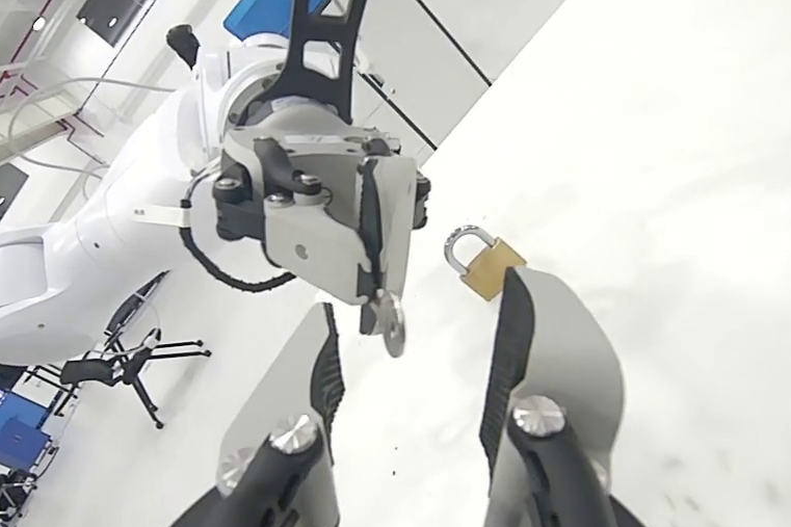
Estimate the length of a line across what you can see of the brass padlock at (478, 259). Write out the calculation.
Actual span: about 4.4 cm
Endpoints: (461, 280), (498, 237)
Apparent span = sqrt((498 - 461)^2 + (280 - 237)^2) = 57 px
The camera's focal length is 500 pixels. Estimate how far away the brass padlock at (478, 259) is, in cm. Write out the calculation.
Depth = focal length * actual span / apparent span = 500 * 4.4 / 57 = 38.6 cm
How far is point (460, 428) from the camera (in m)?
0.35
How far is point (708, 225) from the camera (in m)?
0.28
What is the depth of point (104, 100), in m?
5.48
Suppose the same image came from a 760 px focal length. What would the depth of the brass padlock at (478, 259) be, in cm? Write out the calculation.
Depth = focal length * actual span / apparent span = 760 * 4.4 / 57 = 58.7 cm
